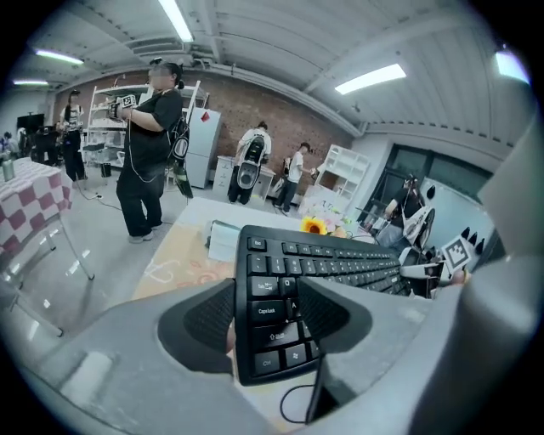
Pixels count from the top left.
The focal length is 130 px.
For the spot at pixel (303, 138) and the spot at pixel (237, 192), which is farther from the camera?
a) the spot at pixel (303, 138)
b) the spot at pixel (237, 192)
a
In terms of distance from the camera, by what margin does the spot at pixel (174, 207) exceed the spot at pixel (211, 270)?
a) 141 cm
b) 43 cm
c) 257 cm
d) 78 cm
a
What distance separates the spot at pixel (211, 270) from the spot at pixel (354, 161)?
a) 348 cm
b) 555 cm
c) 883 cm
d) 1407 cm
a
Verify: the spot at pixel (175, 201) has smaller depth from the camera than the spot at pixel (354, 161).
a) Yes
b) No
a
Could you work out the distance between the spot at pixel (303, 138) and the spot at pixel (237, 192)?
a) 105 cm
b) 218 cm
b
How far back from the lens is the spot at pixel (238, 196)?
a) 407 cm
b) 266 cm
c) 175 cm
b
